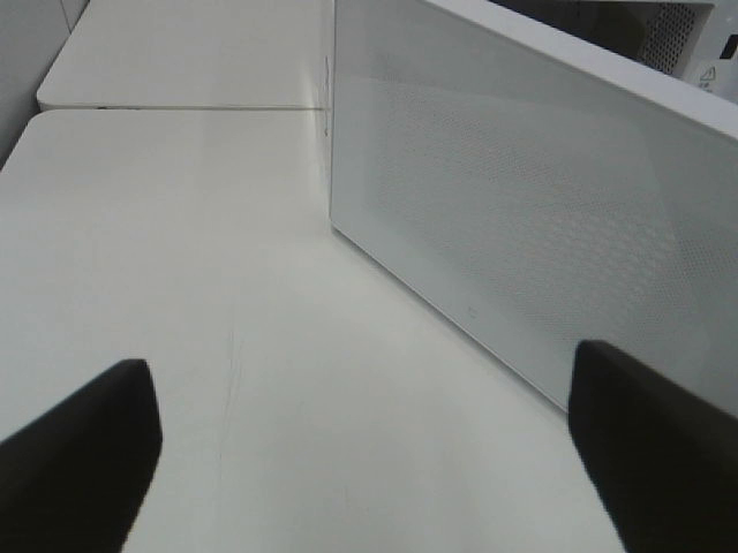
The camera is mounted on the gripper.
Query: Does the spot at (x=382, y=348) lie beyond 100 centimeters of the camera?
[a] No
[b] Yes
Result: [a] No
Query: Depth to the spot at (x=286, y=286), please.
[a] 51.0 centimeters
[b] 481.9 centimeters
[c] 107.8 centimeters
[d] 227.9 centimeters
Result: [a] 51.0 centimeters
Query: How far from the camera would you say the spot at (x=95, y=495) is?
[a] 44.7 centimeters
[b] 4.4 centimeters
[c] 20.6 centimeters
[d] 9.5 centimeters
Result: [d] 9.5 centimeters
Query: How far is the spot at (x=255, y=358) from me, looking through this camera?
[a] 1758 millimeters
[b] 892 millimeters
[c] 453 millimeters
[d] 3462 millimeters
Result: [c] 453 millimeters
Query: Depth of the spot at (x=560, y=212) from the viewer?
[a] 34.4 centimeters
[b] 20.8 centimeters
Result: [a] 34.4 centimeters
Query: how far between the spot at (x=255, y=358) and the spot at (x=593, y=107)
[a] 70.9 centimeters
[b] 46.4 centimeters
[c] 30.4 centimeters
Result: [c] 30.4 centimeters
